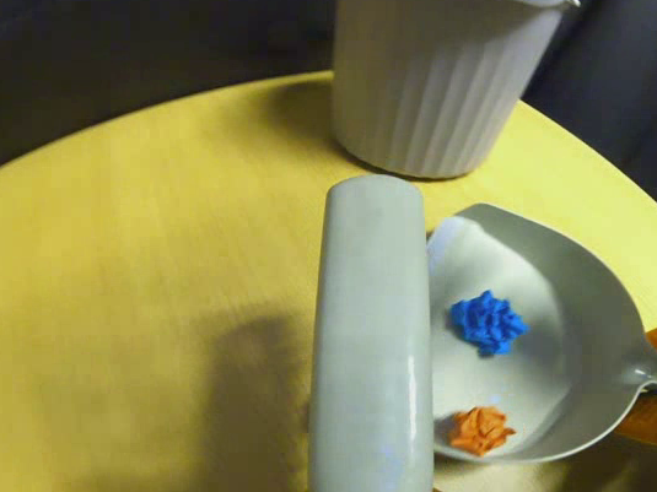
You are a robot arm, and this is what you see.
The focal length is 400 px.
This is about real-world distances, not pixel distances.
As the crow flies, pixel <340, 425> to pixel <210, 363> is 16.5 centimetres.
As the crow flies, pixel <628, 247> to pixel <344, 394> is 41.2 centimetres.
As the crow flies, pixel <453, 466> to pixel <111, 379> is 23.5 centimetres.
Of pixel <340, 425> and pixel <628, 247>, the more distant from the viewpoint is pixel <628, 247>.
Seen from the camera, pixel <210, 363> lies at a depth of 23.8 centimetres.
Pixel <111, 379> sits 22.4 centimetres from the camera.
Pixel <187, 414> lies at roughly 21.3 centimetres from the camera.
Seen from the camera, pixel <344, 394> lies at a depth of 10.3 centimetres.
